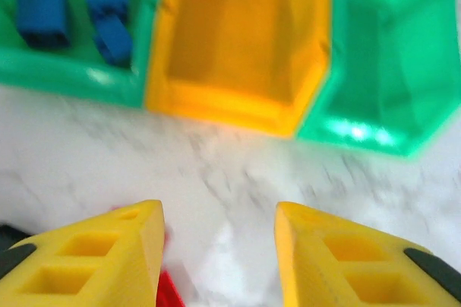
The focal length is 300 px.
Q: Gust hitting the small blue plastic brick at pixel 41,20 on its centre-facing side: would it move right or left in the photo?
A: Left.
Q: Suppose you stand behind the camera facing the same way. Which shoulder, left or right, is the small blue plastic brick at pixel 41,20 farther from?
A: Right.
